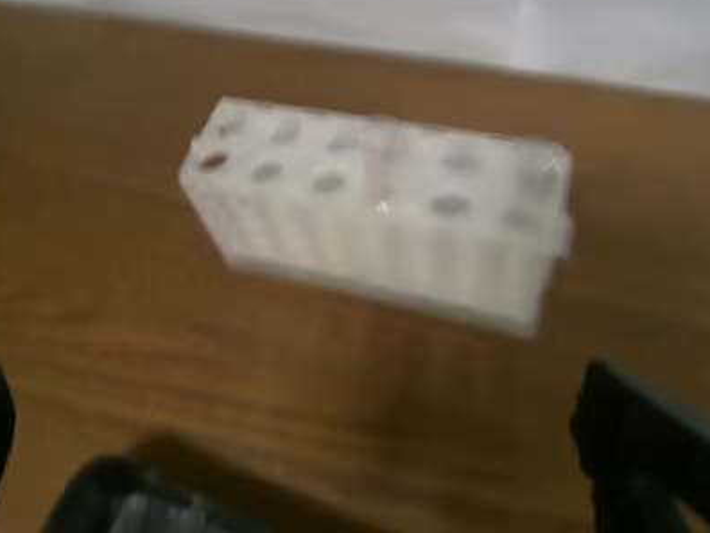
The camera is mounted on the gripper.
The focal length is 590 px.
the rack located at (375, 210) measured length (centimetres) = 18.8
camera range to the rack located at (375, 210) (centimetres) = 26.7
